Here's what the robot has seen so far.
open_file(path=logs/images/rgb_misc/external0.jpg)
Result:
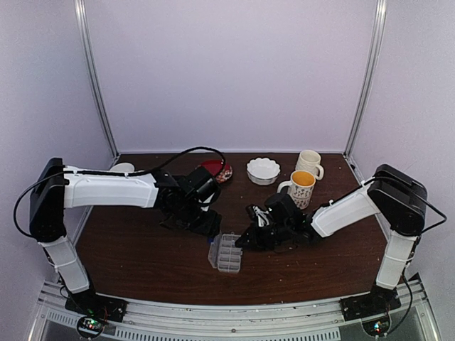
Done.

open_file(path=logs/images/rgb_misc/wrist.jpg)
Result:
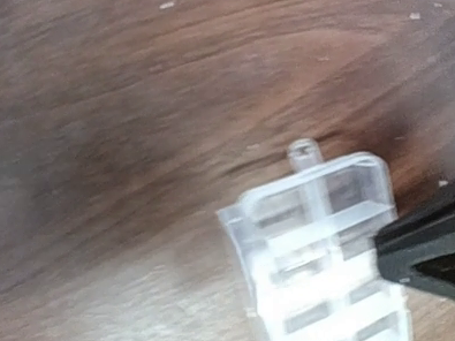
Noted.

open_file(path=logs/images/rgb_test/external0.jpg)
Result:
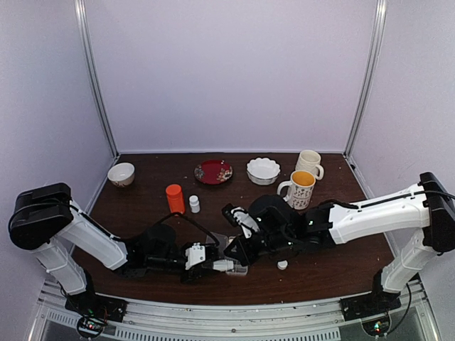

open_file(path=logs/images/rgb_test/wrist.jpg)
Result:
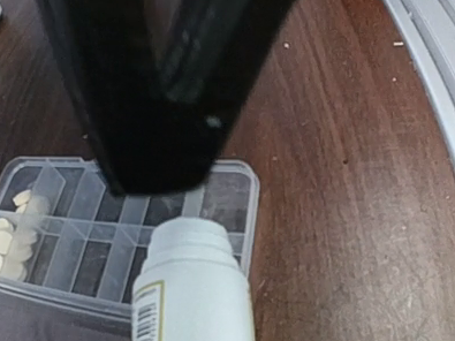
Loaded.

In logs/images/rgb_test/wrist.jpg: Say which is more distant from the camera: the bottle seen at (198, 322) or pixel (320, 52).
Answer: pixel (320, 52)
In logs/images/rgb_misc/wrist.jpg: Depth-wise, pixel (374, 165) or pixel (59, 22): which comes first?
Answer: pixel (59, 22)
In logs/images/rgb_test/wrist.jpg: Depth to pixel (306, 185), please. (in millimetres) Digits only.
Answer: 166
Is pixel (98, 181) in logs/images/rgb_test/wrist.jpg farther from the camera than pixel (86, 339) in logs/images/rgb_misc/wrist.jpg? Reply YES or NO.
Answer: YES
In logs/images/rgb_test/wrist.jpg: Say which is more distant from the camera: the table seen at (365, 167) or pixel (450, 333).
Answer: table seen at (365, 167)
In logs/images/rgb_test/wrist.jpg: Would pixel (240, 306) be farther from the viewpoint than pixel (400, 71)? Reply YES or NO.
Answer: NO
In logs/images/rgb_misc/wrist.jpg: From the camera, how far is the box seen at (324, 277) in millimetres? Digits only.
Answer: 176
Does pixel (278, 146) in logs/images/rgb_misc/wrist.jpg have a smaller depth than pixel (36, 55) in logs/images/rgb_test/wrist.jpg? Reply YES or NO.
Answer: YES
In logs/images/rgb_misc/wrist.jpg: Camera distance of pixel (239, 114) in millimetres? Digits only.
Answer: 163
